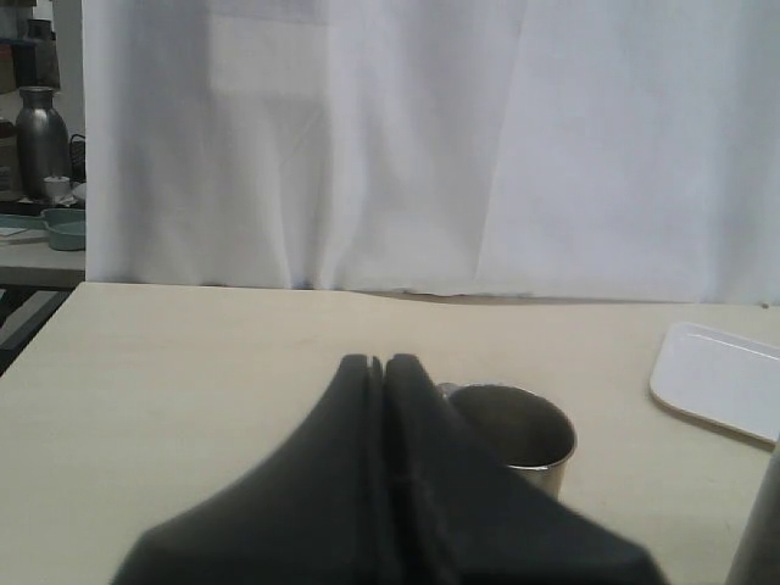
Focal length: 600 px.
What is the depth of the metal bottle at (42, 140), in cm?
103.3
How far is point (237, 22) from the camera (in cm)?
61.4
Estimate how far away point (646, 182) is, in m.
0.702
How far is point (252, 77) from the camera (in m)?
0.633
